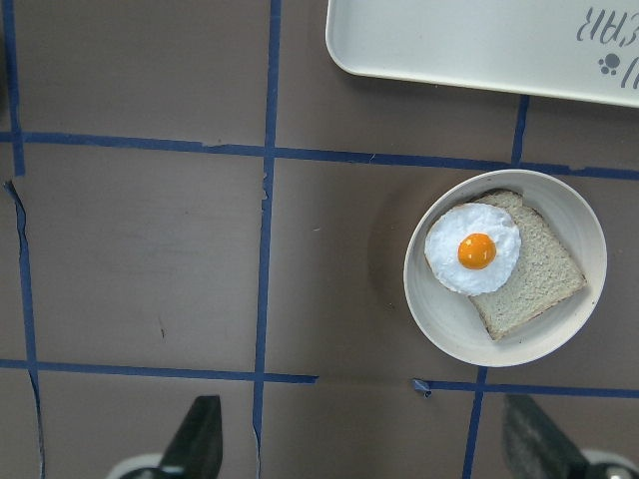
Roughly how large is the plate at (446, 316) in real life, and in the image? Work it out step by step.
Physical span: about 19.7 cm
Opposite edges: (413, 314), (598, 221)
Span in the image = sqrt((598 - 413)^2 + (314 - 221)^2) = 207 px
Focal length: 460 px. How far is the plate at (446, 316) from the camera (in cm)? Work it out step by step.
Distance = focal length * physical span / span in the image = 460 * 19.7 / 207 = 43.8 cm
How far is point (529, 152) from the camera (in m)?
0.454
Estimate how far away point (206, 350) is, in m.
0.493
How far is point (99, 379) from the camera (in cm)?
49.8
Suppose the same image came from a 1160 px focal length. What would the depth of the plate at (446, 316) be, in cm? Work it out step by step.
Distance = focal length * physical span / span in the image = 1160 * 19.7 / 207 = 110.4 cm
